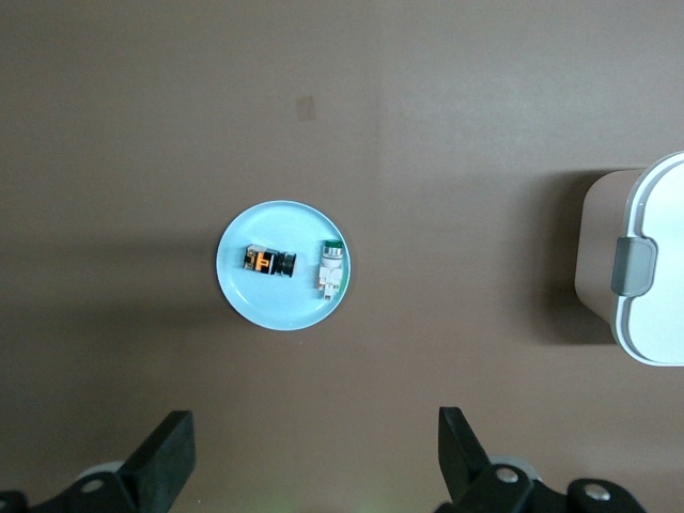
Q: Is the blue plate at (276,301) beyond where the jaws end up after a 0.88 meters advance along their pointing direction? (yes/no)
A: no
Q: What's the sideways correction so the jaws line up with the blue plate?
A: left: 0.090 meters
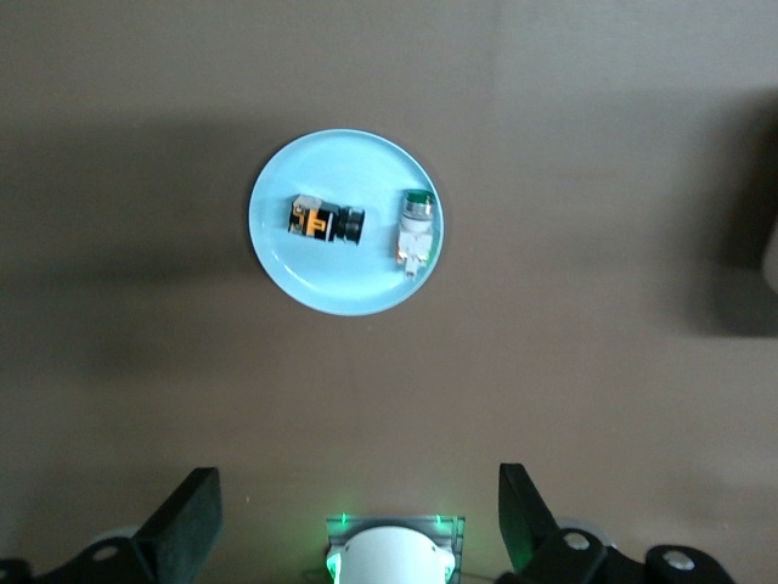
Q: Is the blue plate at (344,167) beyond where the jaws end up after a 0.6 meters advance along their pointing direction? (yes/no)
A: no
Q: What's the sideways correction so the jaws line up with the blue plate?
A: left: 0.035 meters
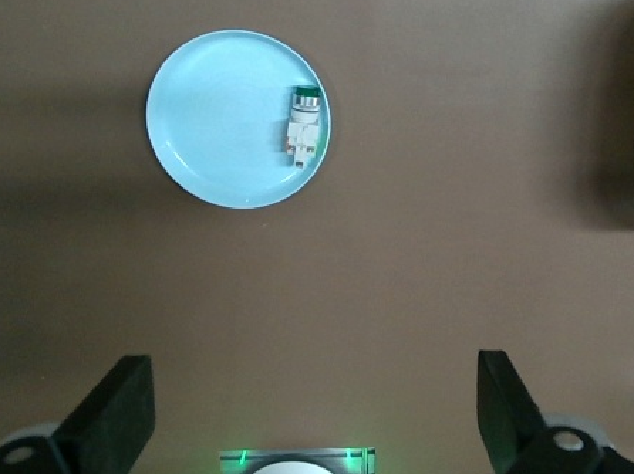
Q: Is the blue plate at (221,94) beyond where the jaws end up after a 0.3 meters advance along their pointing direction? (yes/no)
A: yes
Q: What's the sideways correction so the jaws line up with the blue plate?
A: left: 0.125 meters
